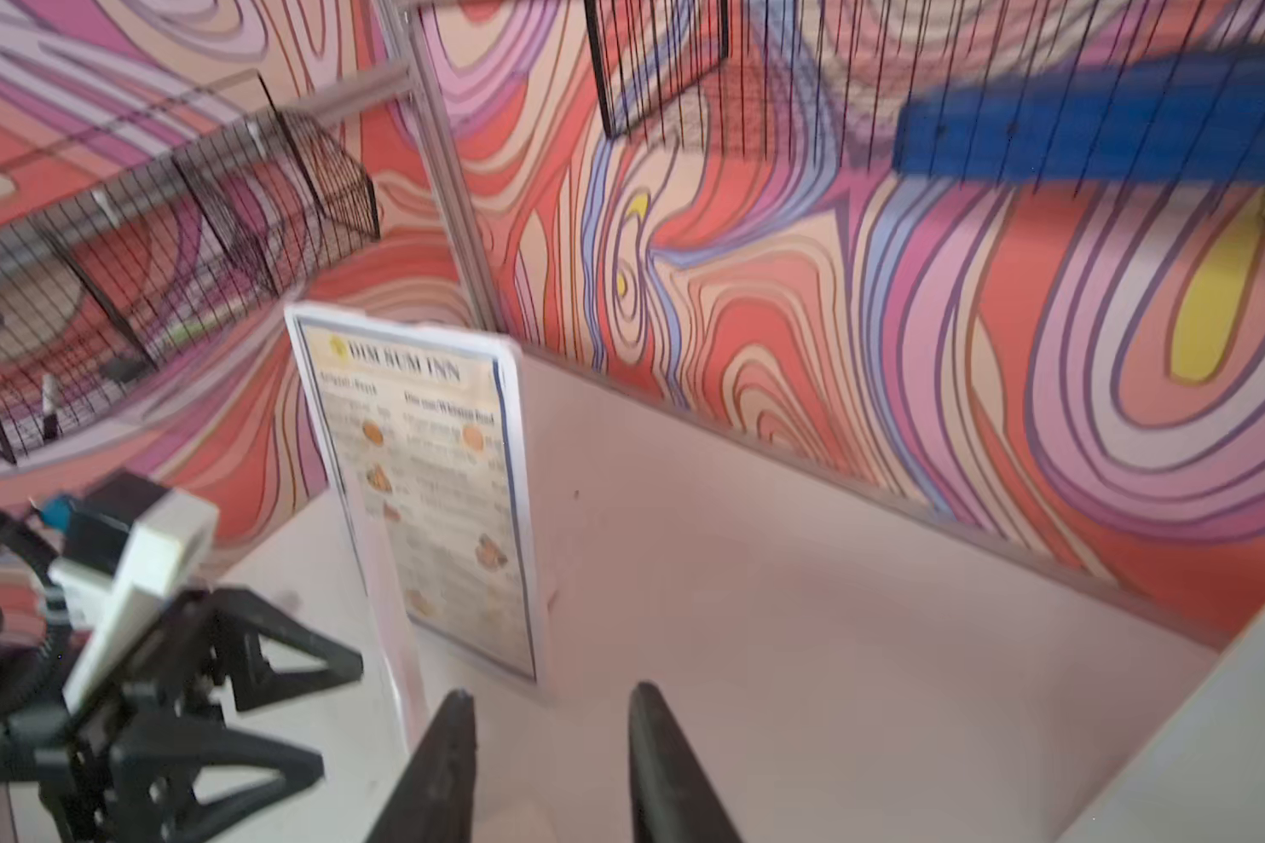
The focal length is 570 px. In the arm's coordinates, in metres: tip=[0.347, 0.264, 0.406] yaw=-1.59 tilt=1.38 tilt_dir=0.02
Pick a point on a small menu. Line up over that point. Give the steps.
Small menu: at (404, 389)
Spot straight below the gripper: below the picture
Gap right in the picture ≈ -0.142 m
Gap up in the picture ≈ 0.293 m
Picture right, in the arm's axes = (cos(yaw), sin(yaw)) = (cos(-1.59), sin(-1.59)) = (-0.019, -1.000)
Picture up, in the arm's axes = (-sin(yaw), cos(yaw)) = (1.000, -0.019)
Move = gap right · picture right + gap up · picture up = -0.142 · (-0.019, -1.000) + 0.293 · (1.000, -0.019) = (0.296, 0.136) m
New position = tip + move = (0.347, 0.264) + (0.296, 0.136) = (0.643, 0.400) m
Distance to move = √(0.296² + 0.136²) = 0.326 m
Lined up already (within 0.02 m)? 0.326 ≥ 0.02, so no
